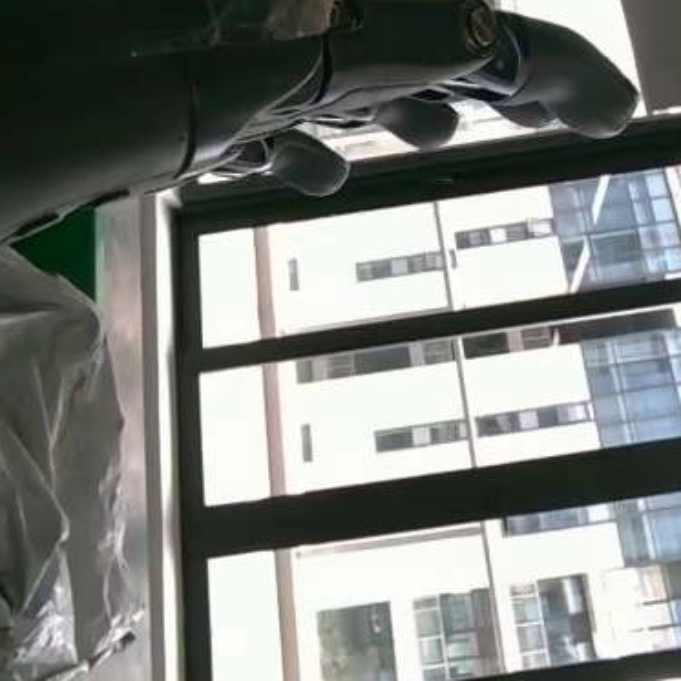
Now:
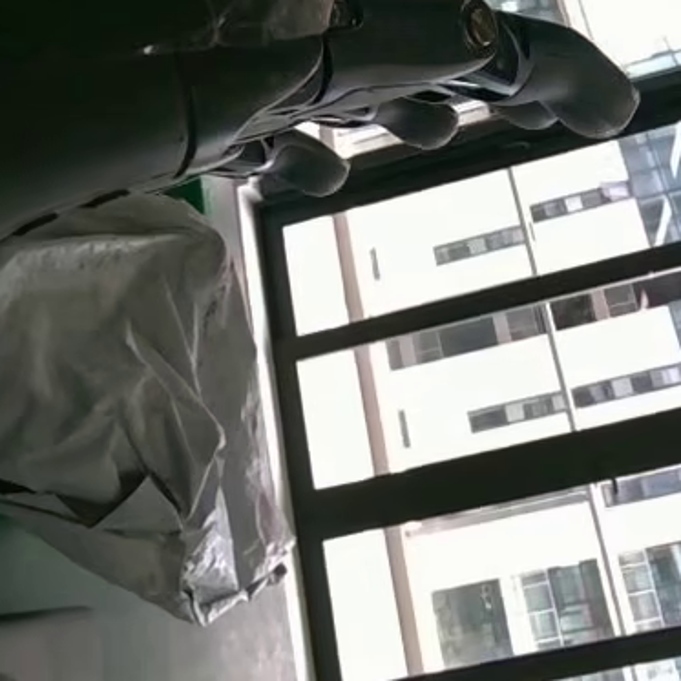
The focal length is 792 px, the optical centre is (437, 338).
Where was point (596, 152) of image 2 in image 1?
[523, 191]
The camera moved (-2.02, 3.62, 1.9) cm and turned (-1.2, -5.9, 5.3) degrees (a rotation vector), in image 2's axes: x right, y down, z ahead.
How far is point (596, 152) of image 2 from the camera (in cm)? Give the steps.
Same point in image 1: (523, 191)
Lens distortion: small
With the camera's turn undone = (523, 191) rotated by (1.2, 5.9, -5.3) degrees = (592, 160)
Disparity in y = 160 − 152 = 8 px, too small to triangulate
Depth by eye ≈ 275.9 cm
